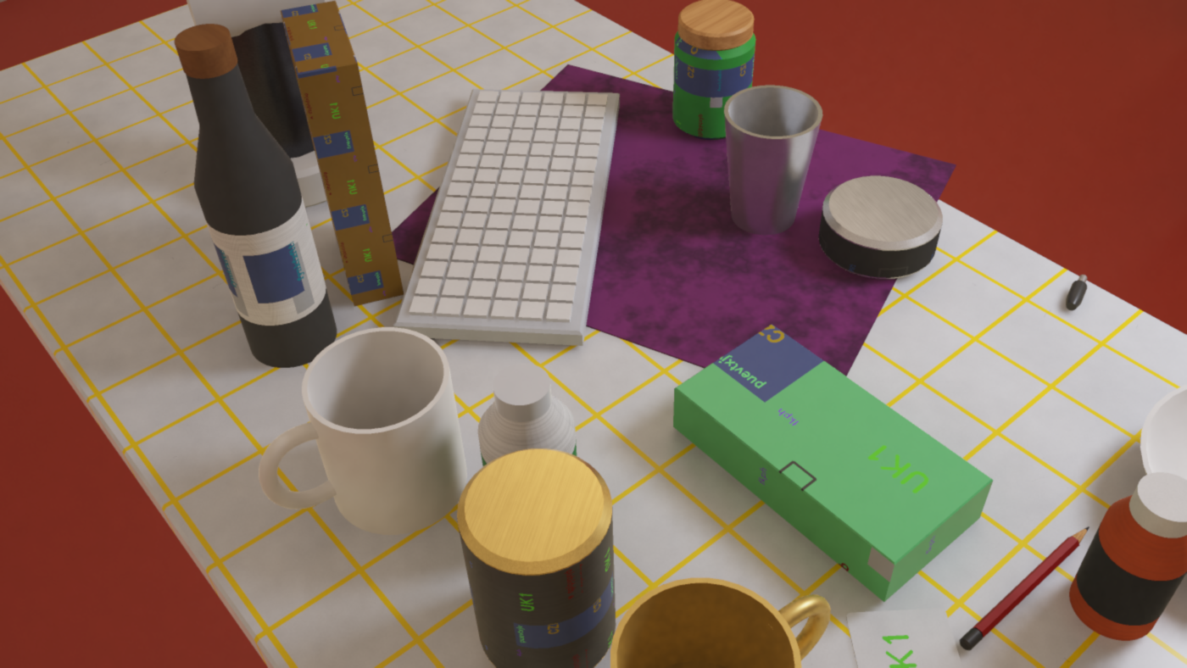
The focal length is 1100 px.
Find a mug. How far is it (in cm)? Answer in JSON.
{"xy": [716, 628], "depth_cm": 55.3}
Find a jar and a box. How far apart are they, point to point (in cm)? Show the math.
Jar: pixel (710, 64), depth ≈ 86.8 cm
Box: pixel (343, 148), depth ≈ 70.1 cm
Difference in the image plane ≈ 26.8 cm
Depth difference = 86.8 - 70.1 = 16.7 cm
Total distance = √(difference in the image plane² + depth difference²) = √(26.8² + 16.7²) = 31.6 cm
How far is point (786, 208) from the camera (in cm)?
81.4
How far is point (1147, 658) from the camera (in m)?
0.57
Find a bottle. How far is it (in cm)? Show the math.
Pixel: (253, 209)
Opposite edges: (203, 210), (297, 179)
Span in the image = √((297 - 203)² + (210 - 179)²) = 99 px
Real span ≈ 5.8 cm
Distance from the camera = focal length × real span / span in the image = 1100 × 5.8 / 99 = 64.4 cm
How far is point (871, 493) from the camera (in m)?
0.61
